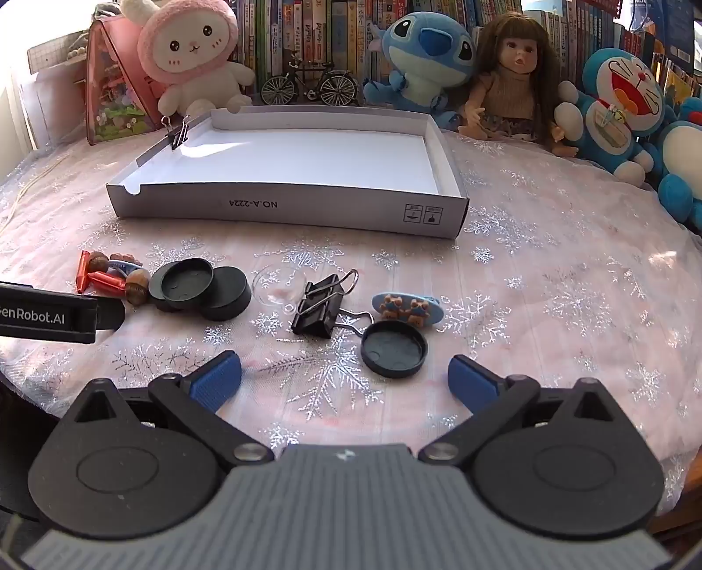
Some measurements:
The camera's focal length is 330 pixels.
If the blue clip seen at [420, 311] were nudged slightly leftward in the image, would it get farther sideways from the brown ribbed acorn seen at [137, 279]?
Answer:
no
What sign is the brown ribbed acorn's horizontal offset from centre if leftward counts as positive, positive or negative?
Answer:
positive
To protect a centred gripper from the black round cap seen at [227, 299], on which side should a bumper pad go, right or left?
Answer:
left
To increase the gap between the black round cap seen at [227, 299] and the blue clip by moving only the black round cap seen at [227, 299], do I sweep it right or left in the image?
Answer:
left
